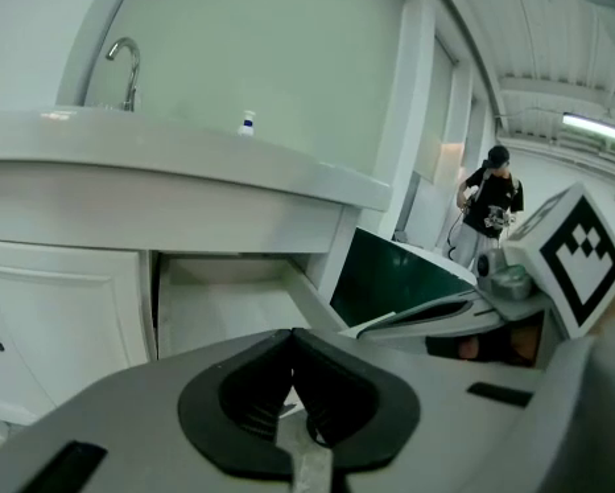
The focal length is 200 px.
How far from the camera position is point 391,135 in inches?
42.33

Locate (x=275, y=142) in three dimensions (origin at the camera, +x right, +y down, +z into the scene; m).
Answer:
(-0.134, -0.448, 0.782)

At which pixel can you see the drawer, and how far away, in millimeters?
(218, 299), 314 millimeters

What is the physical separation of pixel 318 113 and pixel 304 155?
0.824 meters

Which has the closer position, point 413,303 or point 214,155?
point 214,155

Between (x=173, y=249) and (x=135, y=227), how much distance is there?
1.95 inches

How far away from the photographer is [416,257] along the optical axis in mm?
423

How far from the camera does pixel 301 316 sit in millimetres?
358

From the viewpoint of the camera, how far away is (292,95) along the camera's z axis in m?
0.734

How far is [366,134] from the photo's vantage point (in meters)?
1.044

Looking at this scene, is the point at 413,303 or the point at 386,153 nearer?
the point at 413,303

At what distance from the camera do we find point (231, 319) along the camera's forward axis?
0.291 m

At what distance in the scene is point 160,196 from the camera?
17.1 centimetres

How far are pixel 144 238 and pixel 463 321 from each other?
295 millimetres

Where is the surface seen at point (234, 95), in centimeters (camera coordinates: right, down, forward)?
(-27.0, -57.6, 61.3)

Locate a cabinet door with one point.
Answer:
[54,313]

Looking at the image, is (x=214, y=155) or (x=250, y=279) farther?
(x=250, y=279)

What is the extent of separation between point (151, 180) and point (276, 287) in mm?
299

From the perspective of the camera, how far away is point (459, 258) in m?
1.403
